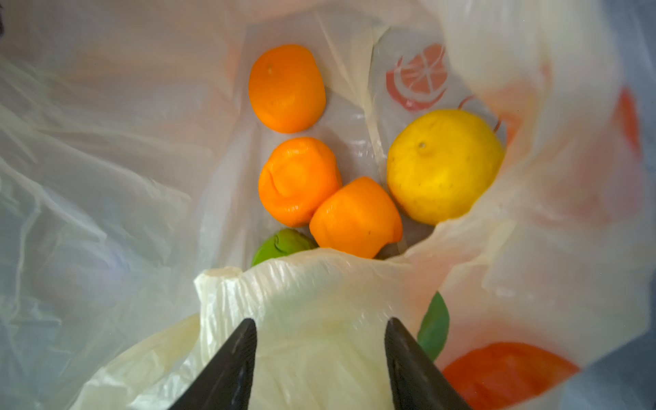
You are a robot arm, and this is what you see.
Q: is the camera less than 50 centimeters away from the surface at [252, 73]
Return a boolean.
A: True
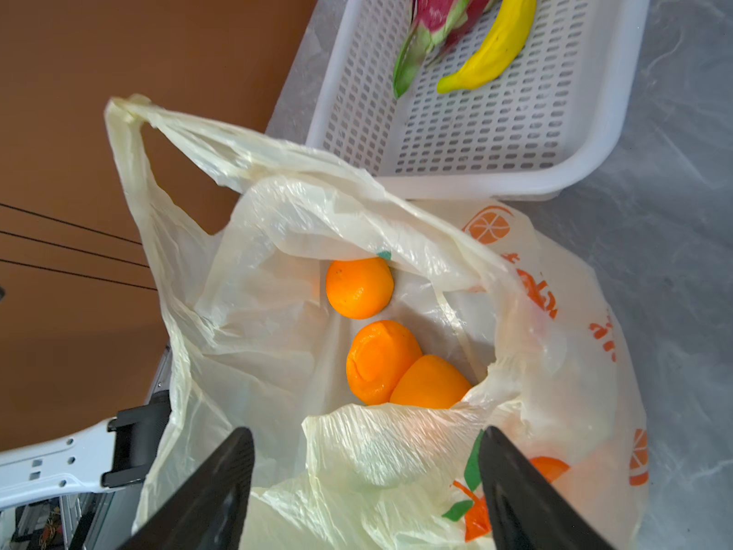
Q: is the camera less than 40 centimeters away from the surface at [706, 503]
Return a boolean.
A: True
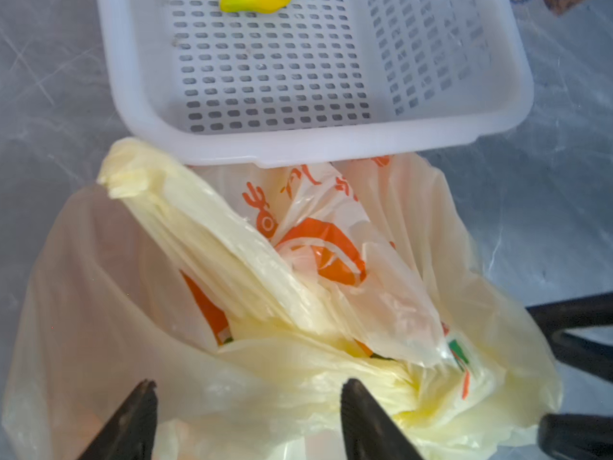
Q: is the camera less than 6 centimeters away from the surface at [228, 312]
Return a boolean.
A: False
